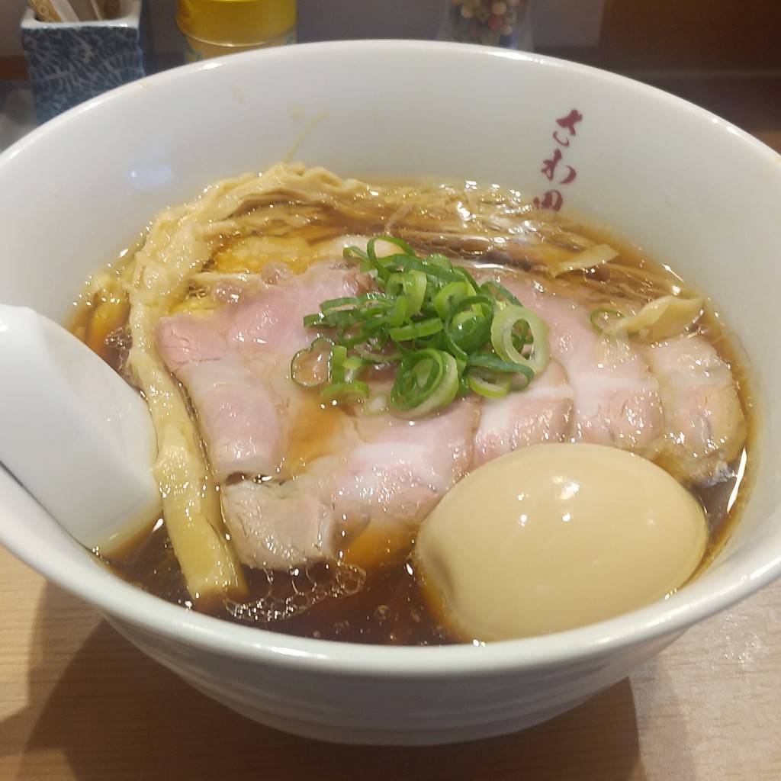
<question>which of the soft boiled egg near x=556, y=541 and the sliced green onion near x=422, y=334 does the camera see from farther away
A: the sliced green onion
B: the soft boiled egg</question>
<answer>A</answer>
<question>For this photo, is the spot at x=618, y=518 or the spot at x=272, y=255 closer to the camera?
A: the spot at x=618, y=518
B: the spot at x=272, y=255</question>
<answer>A</answer>
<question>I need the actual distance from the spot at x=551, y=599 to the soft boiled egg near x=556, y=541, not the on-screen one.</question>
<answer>1.1 centimetres</answer>
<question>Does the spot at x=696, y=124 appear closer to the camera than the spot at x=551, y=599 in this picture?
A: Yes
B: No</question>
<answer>B</answer>
